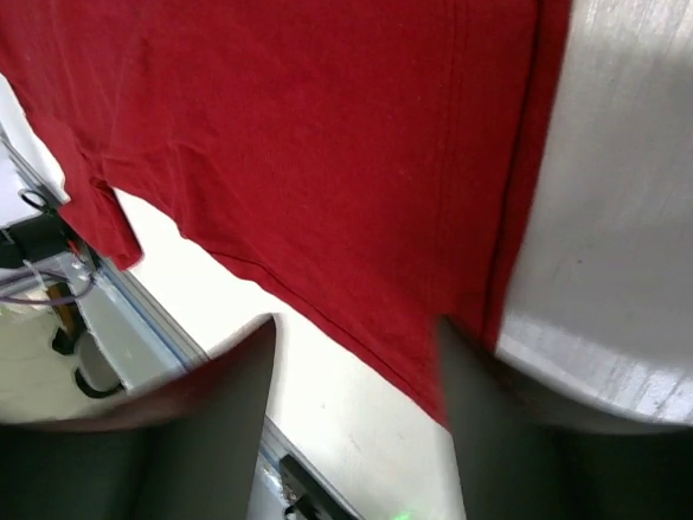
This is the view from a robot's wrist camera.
Compute the depth of pixel (166, 242) in camera coordinates.
[A] 17.4 cm [B] 37.1 cm
B
I want to know how far pixel (274, 408) is from the camera.
[A] 35.0 cm [B] 19.4 cm [C] 63.0 cm
A
For the log: distance between pixel (153, 335) and pixel (682, 217)?
[A] 95.0 cm [B] 54.7 cm
B
Could you check which is nearer to the camera, pixel (153, 335) or pixel (682, 217)?
[A] pixel (682, 217) [B] pixel (153, 335)
A
Looking at this photo, what's the depth of pixel (604, 40)?
[A] 15.4 cm [B] 9.2 cm [C] 42.6 cm [D] 25.6 cm
B
Compute the depth of pixel (133, 297) in camera coordinates.
[A] 223.7 cm [B] 448.0 cm [C] 111.7 cm [D] 55.8 cm
D
Quick check: how far is pixel (133, 297) from pixel (166, 242)?
[A] 11.0 cm [B] 22.6 cm
B
